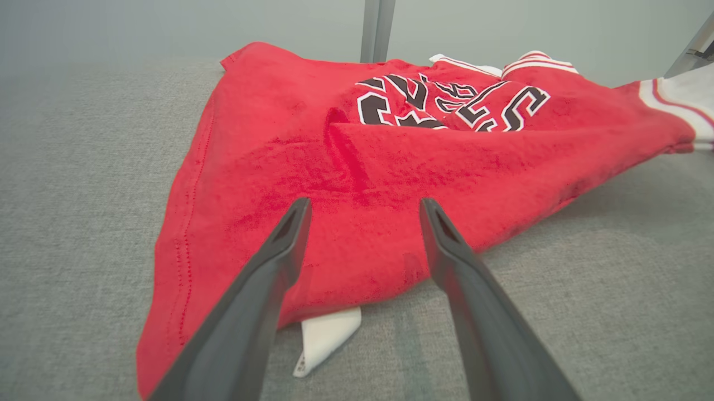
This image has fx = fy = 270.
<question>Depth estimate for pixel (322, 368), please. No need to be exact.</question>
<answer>11 cm</answer>
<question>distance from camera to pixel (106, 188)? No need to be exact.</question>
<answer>16 cm</answer>
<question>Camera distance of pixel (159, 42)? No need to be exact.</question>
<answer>58 cm</answer>
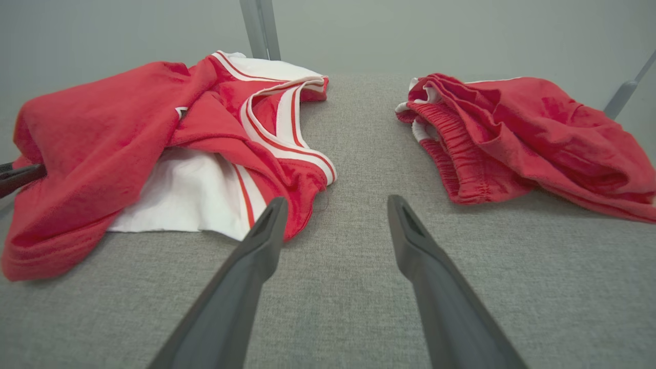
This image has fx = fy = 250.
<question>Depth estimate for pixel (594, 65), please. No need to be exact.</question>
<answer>61 cm</answer>
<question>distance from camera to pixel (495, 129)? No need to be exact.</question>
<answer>14 cm</answer>
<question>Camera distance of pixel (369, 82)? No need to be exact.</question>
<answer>34 cm</answer>
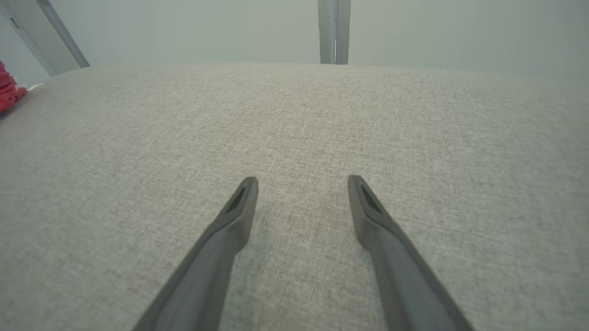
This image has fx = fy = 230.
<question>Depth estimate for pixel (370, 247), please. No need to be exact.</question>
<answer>8 cm</answer>
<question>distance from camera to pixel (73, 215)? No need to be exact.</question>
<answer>13 cm</answer>
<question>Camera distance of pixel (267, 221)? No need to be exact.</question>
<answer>11 cm</answer>
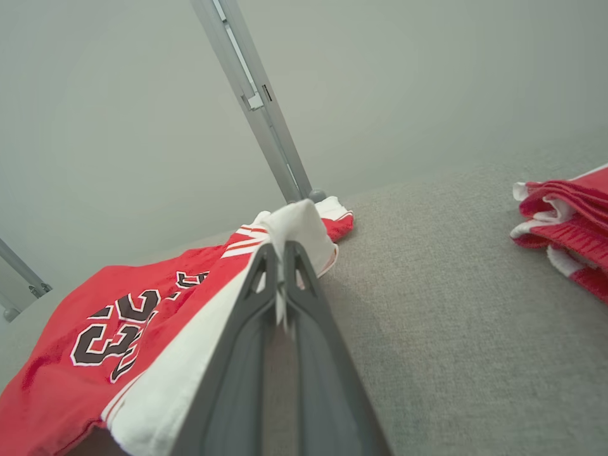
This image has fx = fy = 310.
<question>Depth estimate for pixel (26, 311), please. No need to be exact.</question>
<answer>51 cm</answer>
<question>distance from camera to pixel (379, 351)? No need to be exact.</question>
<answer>21 cm</answer>
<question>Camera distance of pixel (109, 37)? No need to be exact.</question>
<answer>60 cm</answer>
